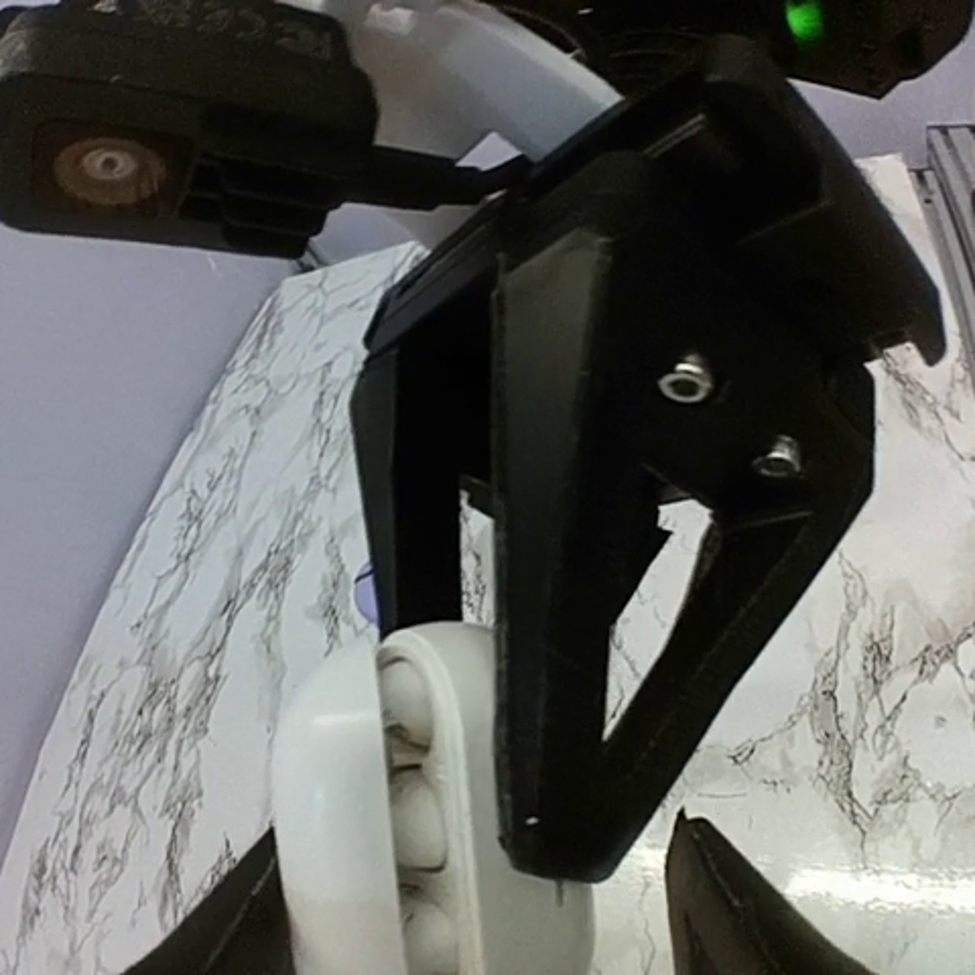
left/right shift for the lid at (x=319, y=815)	0.02 m left
